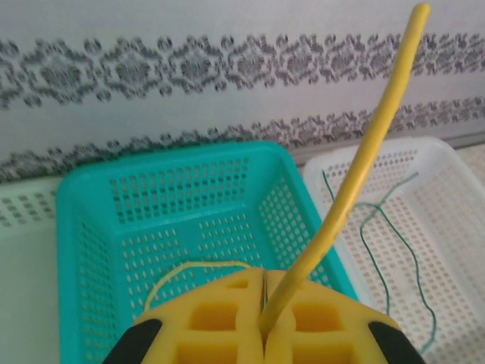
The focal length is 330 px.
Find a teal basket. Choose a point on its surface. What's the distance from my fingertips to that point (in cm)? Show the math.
Where the fingertips would meet: at (265, 285), depth ≈ 9.4 cm
Teal basket: at (138, 216), depth ≈ 41.8 cm
Forward = object depth − fingertip depth = 41.8 − 9.4 = 32.4 cm
Right of the fingertips ≈ -15.8 cm
Down from the fingertips ≈ 3.1 cm
Total distance = √(forward² + right² + down²) = √(32.4² + (-15.8)² + 3.1²) = 36.2 cm
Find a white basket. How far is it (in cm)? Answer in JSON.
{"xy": [477, 262], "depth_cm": 46.5}
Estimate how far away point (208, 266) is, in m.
0.418
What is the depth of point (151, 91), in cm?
33.6
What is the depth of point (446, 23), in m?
0.406
